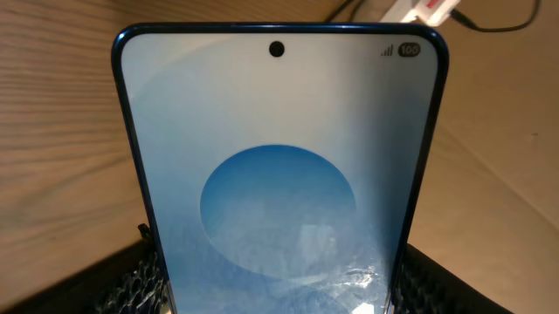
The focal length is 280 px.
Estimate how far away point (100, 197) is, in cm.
22.4
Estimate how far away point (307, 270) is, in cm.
8.6
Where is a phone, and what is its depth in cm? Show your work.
Pixel: (280, 112)
Edge pixels: (136, 168), (424, 168)
Size in the image = 424 − 136 = 288 px
Real size ≈ 7.5 cm
Distance = focal length × real size ÷ size in the image = 280 × 7.5 ÷ 288 = 7.3 cm
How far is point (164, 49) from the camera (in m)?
0.062
